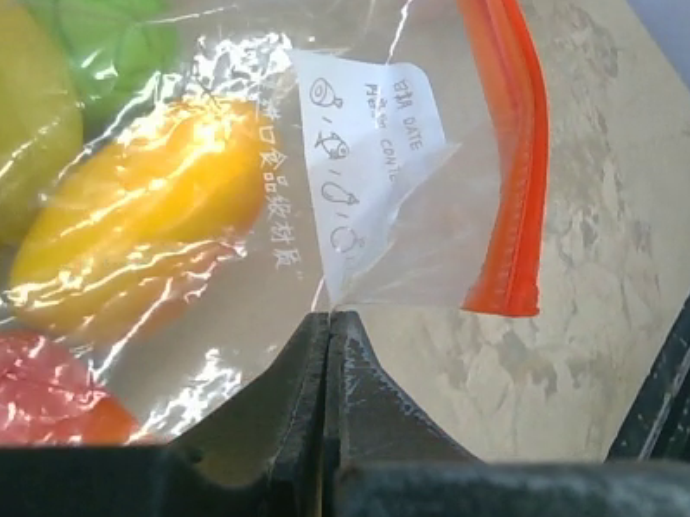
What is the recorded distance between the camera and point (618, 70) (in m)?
0.568

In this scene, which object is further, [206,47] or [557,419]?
[557,419]

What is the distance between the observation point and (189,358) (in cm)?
25.4

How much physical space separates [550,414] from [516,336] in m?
0.048

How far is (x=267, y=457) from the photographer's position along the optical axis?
75 mm

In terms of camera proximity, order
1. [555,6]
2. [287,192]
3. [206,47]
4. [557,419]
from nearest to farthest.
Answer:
[287,192] → [206,47] → [557,419] → [555,6]

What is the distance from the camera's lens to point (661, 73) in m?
0.614

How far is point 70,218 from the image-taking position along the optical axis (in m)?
0.212

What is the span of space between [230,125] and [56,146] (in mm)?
57

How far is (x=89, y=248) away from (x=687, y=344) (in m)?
0.434

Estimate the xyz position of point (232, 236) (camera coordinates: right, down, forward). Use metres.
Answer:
(-0.040, -0.008, 0.240)

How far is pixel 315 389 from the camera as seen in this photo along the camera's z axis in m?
0.101

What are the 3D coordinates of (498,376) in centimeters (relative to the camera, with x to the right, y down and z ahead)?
(8.6, 6.5, 37.6)

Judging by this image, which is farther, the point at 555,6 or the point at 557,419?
the point at 555,6

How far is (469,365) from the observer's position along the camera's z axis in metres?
0.367

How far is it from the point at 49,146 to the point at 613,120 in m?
0.453

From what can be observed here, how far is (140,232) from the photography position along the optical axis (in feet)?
0.713
